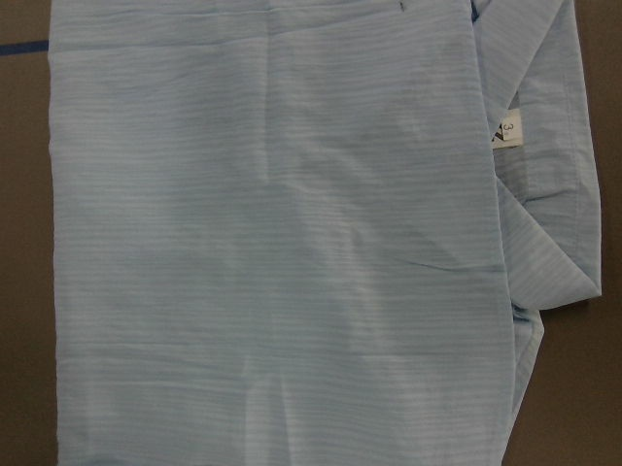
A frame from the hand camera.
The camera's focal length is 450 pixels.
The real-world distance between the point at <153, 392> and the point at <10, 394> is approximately 13.0 centimetres.
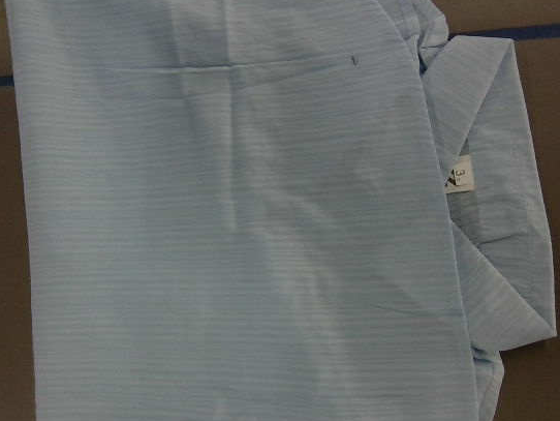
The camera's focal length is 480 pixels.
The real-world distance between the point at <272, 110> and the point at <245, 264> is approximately 11.8 centimetres.
